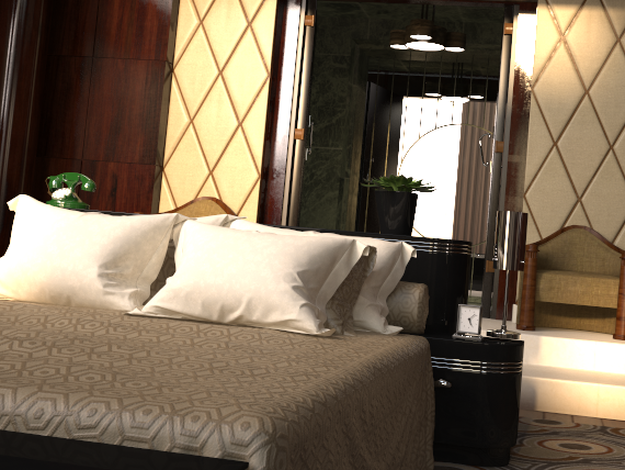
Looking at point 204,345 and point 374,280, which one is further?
point 374,280

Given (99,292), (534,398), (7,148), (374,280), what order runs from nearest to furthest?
(99,292) → (374,280) → (534,398) → (7,148)

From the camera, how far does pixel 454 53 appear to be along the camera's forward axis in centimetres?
710

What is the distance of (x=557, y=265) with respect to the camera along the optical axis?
502 centimetres

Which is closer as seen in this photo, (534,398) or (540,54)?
(534,398)

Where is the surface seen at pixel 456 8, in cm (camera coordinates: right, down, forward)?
(99, -155, 656)

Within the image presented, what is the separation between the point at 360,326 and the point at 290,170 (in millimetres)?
3050

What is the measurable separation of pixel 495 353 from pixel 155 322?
1.05m

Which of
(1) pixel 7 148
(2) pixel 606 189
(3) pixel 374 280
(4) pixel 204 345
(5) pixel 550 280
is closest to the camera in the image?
(4) pixel 204 345

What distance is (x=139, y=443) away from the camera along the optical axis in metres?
1.30

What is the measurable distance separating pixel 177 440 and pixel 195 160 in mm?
4486

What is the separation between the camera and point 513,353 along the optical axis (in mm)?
2857

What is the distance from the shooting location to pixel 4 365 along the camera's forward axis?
5.02ft

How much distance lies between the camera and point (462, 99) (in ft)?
23.8

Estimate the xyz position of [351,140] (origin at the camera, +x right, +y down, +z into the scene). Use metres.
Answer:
(0.29, -0.71, 7.24)

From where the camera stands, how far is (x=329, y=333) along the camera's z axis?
2392 mm

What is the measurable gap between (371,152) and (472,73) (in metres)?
0.97

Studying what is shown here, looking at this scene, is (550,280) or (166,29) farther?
(166,29)

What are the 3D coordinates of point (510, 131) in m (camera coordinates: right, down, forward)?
(1.11, -0.58, 5.39)

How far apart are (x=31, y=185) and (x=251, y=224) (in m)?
2.91

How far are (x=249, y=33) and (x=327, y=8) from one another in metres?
1.43

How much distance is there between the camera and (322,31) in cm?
719

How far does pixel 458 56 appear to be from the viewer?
7204 millimetres
